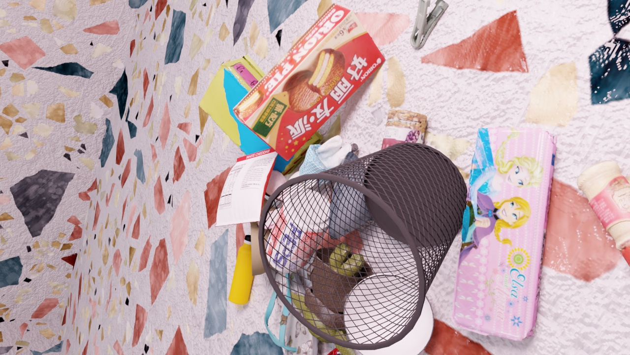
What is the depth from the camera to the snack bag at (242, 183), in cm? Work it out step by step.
Opposite edges: (275, 152), (216, 225)
True size across the view ≈ 16.8 cm
Size in the image = sqrt((275 - 216)^2 + (225 - 152)^2) = 94 px
Focal length ≈ 450 px
Distance from the camera = focal length * true size / size in the image = 450 * 16.8 / 94 = 80.4 cm
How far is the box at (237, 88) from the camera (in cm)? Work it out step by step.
Opposite edges: (217, 70), (302, 160)
True size across the view ≈ 23.4 cm
Size in the image = sqrt((302 - 217)^2 + (160 - 70)^2) = 124 px
Distance from the camera = focal length * true size / size in the image = 450 * 23.4 / 124 = 84.9 cm
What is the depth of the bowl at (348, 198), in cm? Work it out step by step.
Opposite edges: (346, 161), (348, 232)
True size across the view ≈ 10.7 cm
Size in the image = sqrt((348 - 346)^2 + (232 - 161)^2) = 71 px
Distance from the camera = focal length * true size / size in the image = 450 * 10.7 / 71 = 67.8 cm
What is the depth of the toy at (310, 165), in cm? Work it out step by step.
Opposite edges: (266, 188), (357, 147)
True size across the view ≈ 17.0 cm
Size in the image = sqrt((357 - 266)^2 + (188 - 147)^2) = 100 px
Distance from the camera = focal length * true size / size in the image = 450 * 17.0 / 100 = 76.5 cm
